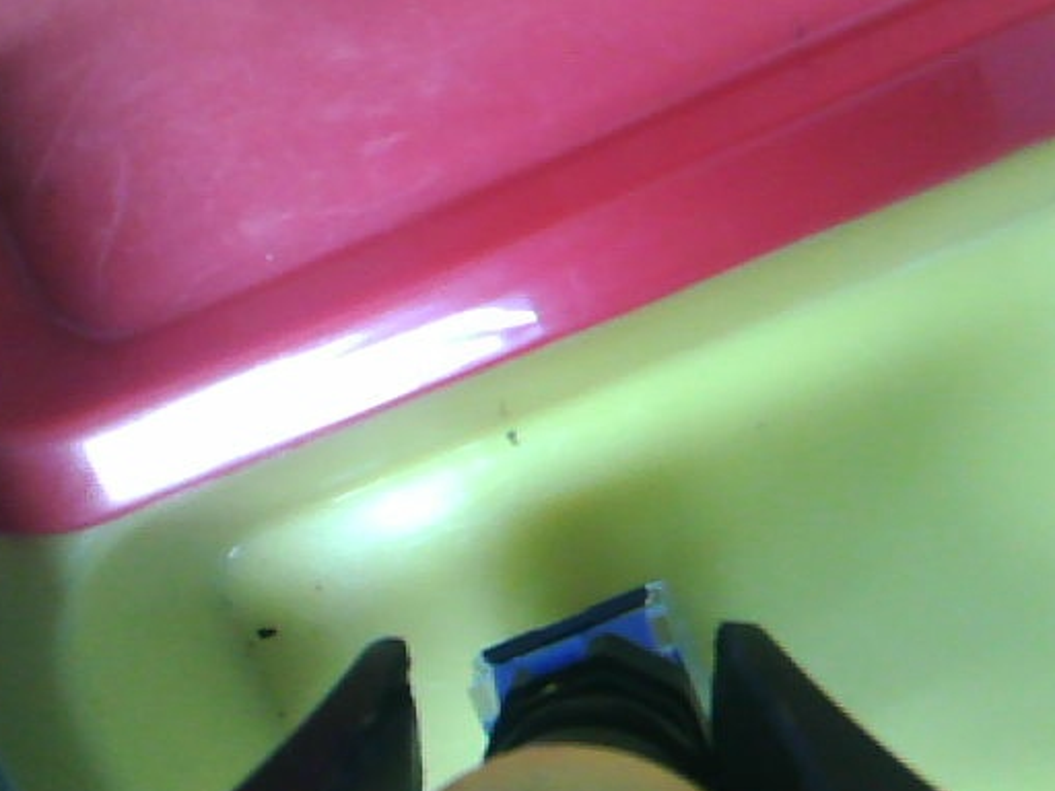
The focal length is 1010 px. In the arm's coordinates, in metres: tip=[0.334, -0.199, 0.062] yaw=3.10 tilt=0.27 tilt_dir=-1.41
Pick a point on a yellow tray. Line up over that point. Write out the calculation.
Yellow tray: pixel (917, 443)
Spot straight below the gripper: (581, 714)
Error right in the picture ≈ 0.051 m
Error up in the picture ≈ 0.025 m
Picture right, in the arm's axes = (cos(yaw), sin(yaw)) = (cos(3.10), sin(3.10)) = (-0.999, 0.042)
Picture up, in the arm's axes = (-sin(yaw), cos(yaw)) = (-0.042, -0.999)
Move = error right · picture right + error up · picture up = 0.051 · (-0.999, 0.042) + 0.025 · (-0.042, -0.999) = (-0.052, -0.023) m
New position = tip + move = (0.334, -0.199) + (-0.052, -0.023) = (0.282, -0.222) m
Distance to move = √((-0.052)² + (-0.023)²) = 0.057 m
Lined up before the move (within 0.02 m)? 0.057 ≥ 0.02, so no
